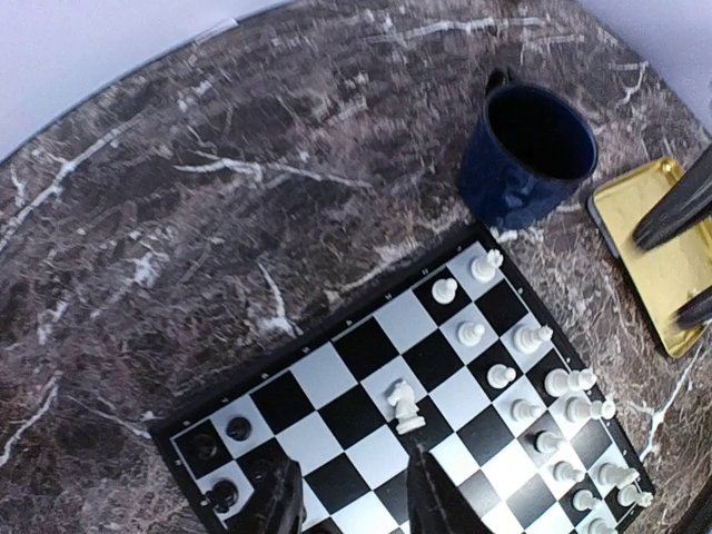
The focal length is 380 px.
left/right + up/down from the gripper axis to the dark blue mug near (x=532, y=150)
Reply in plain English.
Aligning the claw with the dark blue mug near (x=532, y=150) in gripper coordinates takes 15.3 cm right and 6.1 cm up.

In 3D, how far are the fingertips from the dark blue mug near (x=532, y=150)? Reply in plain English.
The dark blue mug near (x=532, y=150) is 29.3 cm away.

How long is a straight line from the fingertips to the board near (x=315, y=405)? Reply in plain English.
About 14.3 cm straight-line.

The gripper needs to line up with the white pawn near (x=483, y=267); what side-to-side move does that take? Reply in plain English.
9.2 cm right.

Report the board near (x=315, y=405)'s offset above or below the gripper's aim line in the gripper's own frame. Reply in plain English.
The gripper's vertical error to the board near (x=315, y=405), expressed in its own frame, is 8.5 cm down.

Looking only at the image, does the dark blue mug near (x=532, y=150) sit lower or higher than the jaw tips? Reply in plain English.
The dark blue mug near (x=532, y=150) is higher in the image.

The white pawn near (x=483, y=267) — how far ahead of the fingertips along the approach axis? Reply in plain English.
17.1 cm in the pointing direction.

